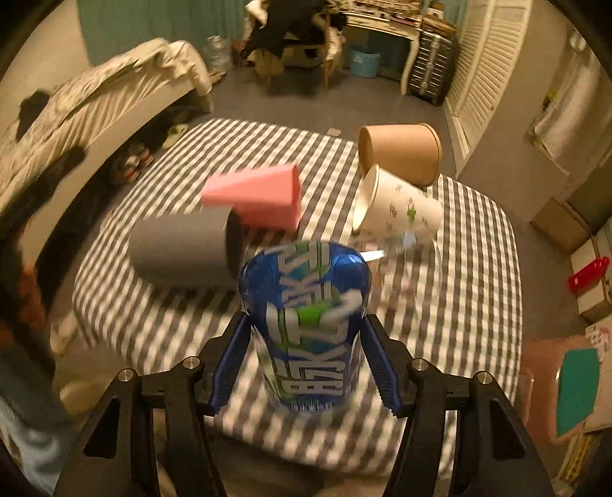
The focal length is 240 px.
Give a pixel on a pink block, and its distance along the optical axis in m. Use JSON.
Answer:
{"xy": [260, 195], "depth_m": 0.205}

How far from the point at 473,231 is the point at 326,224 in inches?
8.21

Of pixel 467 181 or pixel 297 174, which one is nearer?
pixel 297 174

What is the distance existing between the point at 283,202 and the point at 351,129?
4.311 feet

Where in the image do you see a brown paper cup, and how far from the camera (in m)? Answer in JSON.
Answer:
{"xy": [402, 151], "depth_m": 0.237}

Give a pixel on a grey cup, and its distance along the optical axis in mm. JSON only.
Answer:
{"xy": [184, 249], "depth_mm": 167}

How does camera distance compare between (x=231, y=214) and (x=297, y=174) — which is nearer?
(x=231, y=214)

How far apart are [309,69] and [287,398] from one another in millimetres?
2630

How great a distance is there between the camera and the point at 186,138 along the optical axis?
343 millimetres

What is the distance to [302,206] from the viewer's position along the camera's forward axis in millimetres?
269

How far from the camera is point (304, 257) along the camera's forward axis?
113 mm

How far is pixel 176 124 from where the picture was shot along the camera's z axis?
1.251 m

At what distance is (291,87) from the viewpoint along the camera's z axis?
1577 millimetres

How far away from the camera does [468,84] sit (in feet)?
3.451

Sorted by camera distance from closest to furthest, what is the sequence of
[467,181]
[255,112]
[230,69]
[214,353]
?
[214,353] < [467,181] < [255,112] < [230,69]

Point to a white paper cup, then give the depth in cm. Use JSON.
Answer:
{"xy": [398, 210], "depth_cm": 20.4}

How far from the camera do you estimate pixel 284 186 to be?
20.3 centimetres

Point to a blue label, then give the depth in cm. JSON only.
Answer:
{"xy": [308, 317], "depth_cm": 9.3}

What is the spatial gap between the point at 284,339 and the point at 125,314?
0.688 feet

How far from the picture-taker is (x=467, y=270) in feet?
0.769

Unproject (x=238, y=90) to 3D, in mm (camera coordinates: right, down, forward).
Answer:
(-560, -1389, 1570)

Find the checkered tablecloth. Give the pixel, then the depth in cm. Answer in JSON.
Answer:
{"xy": [459, 306], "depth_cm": 21.4}

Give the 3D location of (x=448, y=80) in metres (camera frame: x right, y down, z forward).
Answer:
(1.333, -1.630, 1.416)
